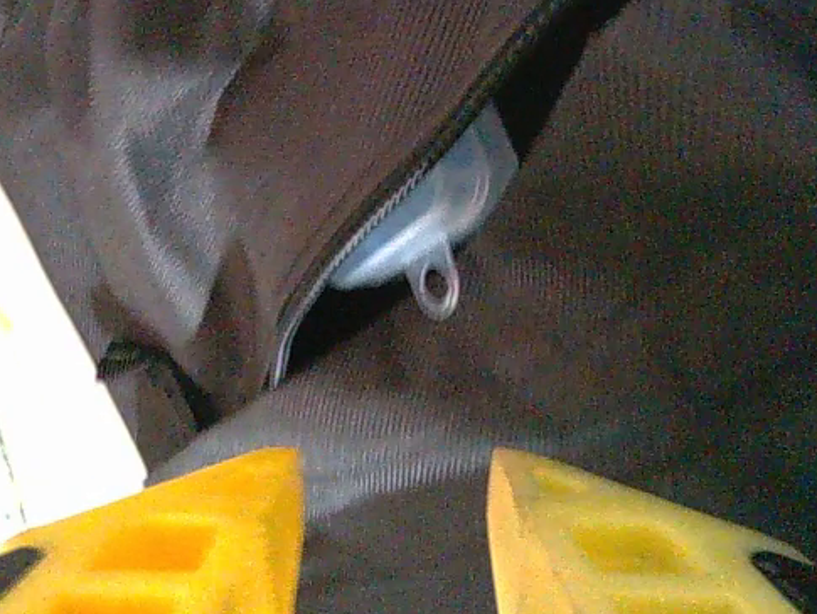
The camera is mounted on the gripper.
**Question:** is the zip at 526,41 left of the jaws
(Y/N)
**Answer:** N

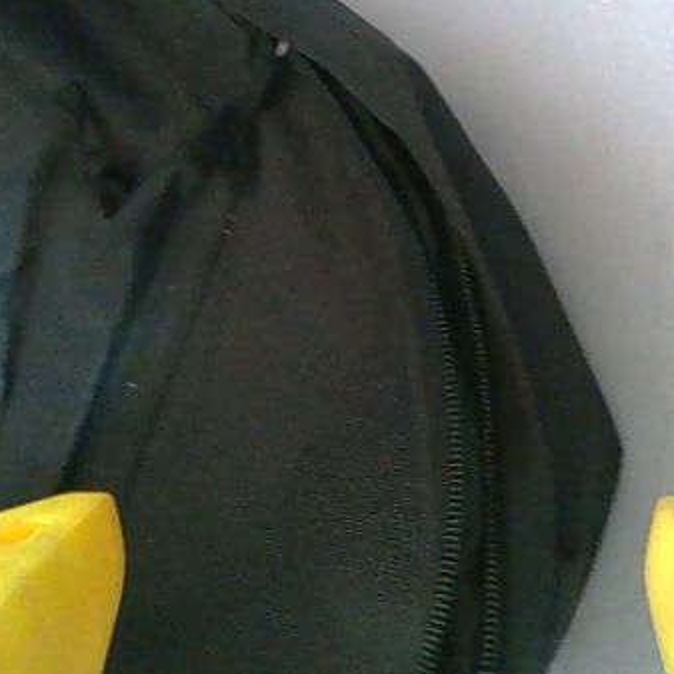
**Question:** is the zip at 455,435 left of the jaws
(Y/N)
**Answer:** N

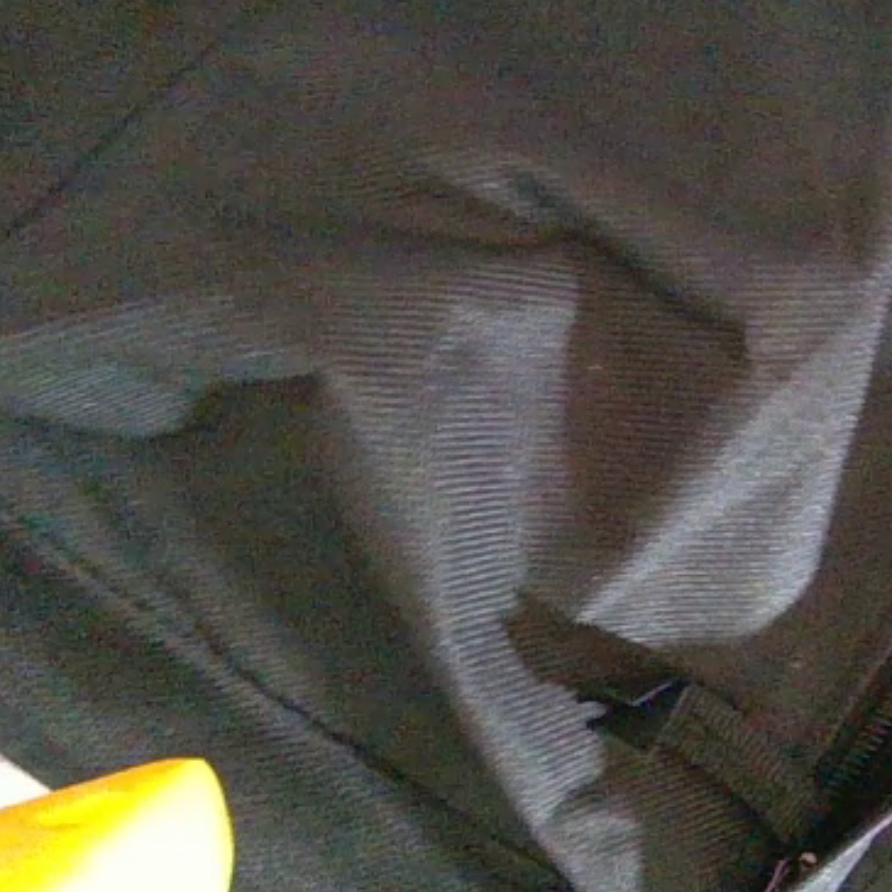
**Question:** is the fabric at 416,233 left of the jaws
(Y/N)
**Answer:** Y

